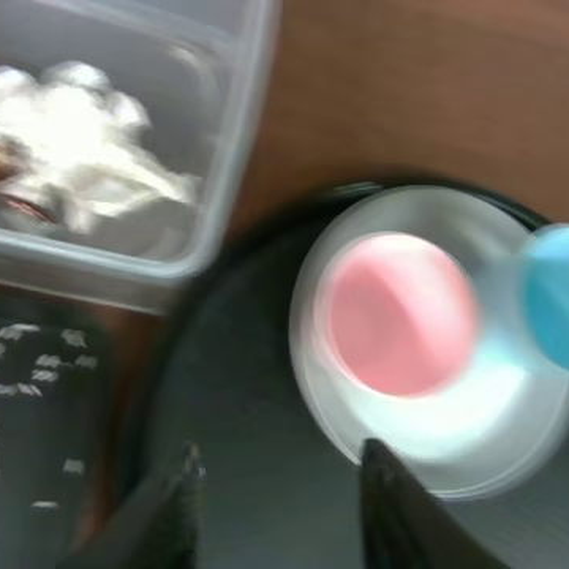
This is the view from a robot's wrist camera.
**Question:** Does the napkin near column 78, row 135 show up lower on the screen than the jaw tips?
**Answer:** no

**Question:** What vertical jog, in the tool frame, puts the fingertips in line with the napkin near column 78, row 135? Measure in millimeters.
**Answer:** 25 mm up

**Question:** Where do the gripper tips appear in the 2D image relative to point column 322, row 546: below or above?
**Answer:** above

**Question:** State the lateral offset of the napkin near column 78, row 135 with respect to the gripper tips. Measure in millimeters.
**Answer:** 107 mm to the left

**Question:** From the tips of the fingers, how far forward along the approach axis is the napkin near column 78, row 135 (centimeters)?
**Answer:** 20.3 cm

